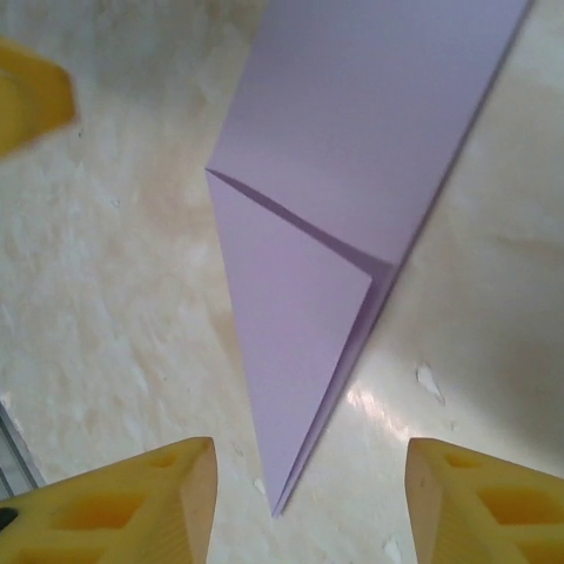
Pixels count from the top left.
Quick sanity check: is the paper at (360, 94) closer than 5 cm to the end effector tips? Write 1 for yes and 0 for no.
0
